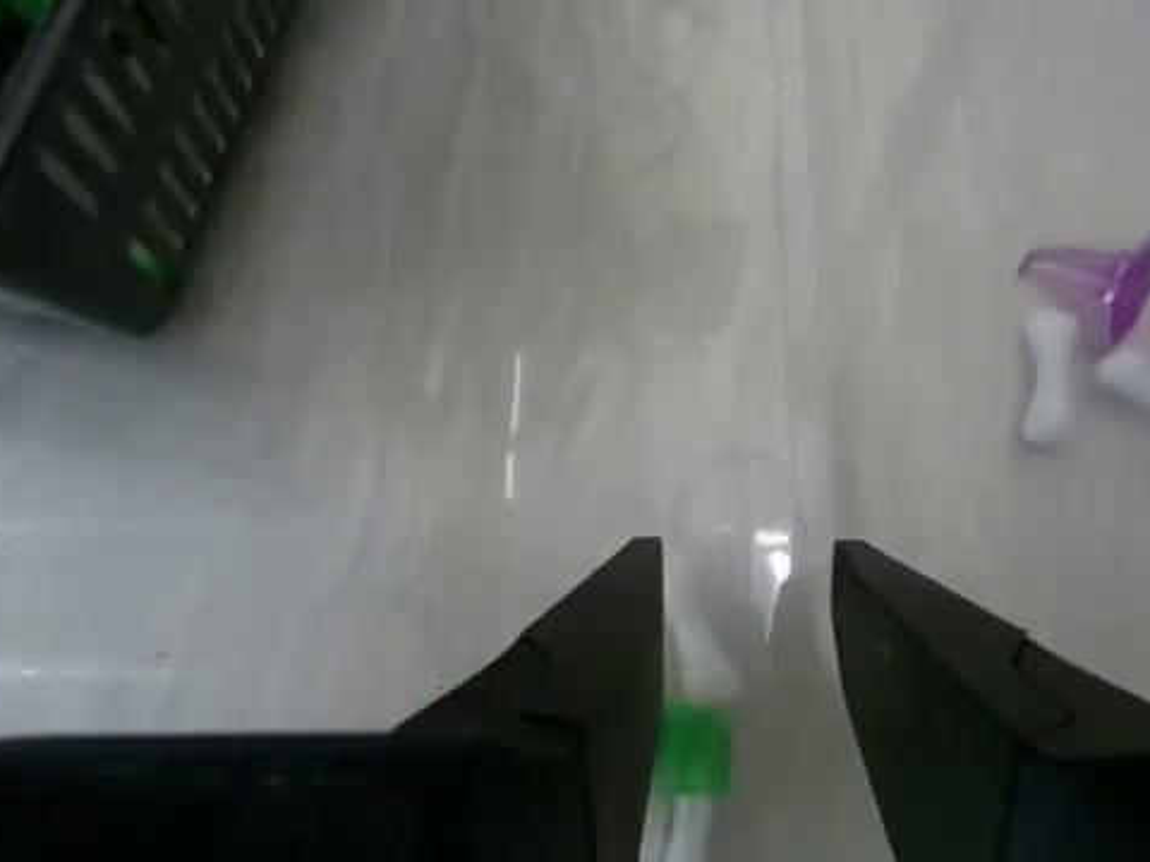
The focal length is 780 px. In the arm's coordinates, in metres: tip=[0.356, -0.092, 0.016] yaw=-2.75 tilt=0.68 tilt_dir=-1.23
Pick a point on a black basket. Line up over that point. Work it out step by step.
Black basket: pixel (89, 116)
Going straight down, the gripper lands at: (739, 590)
Offset right in the image ≈ -0.088 m
Offset up in the image ≈ 0.055 m
Image right, in the arm's axes = (cos(yaw), sin(yaw)) = (cos(-2.75), sin(-2.75)) = (-0.924, -0.382)
Image up, in the arm's axes = (-sin(yaw), cos(yaw)) = (0.382, -0.924)
Move = offset right × image right + offset up × image up = -0.088 × (-0.924, -0.382) + 0.055 × (0.382, -0.924) = (0.102, -0.017) m
New position = tip + move = (0.356, -0.092) + (0.102, -0.017) = (0.458, -0.109) m
Distance to move = √(0.102² + (-0.017)²) = 0.103 m
Lined up already (within 0.02 m)? 0.103 ≥ 0.02, so no
